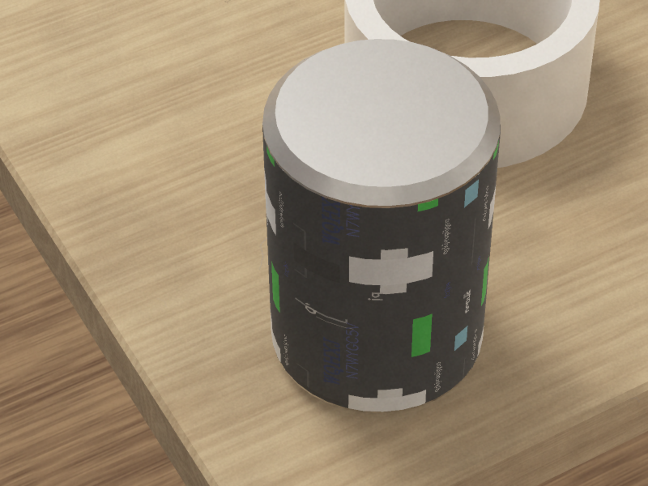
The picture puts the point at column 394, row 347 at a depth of 62.1 centimeters.
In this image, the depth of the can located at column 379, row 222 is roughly 57.6 centimeters.
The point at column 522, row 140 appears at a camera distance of 72.2 centimeters.
